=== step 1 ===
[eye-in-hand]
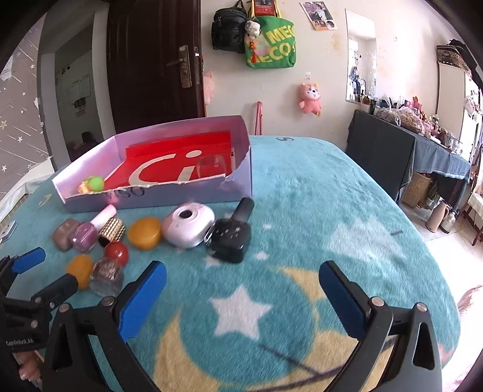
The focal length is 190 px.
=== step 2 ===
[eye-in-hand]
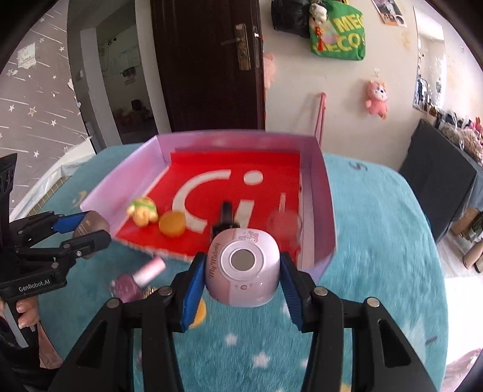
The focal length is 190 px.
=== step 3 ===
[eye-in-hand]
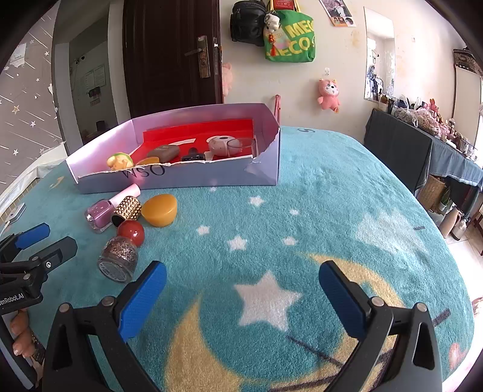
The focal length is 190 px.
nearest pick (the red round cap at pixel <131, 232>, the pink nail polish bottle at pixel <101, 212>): The red round cap.
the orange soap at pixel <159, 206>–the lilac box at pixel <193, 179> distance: 54 mm.
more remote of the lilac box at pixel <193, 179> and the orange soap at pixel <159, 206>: The lilac box.
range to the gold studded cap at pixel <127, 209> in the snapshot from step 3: 153 mm.
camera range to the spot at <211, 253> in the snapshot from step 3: 138 mm.
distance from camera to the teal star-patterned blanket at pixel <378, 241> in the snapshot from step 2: 194 mm.
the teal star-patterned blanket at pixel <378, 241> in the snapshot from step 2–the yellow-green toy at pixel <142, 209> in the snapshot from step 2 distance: 315 mm.
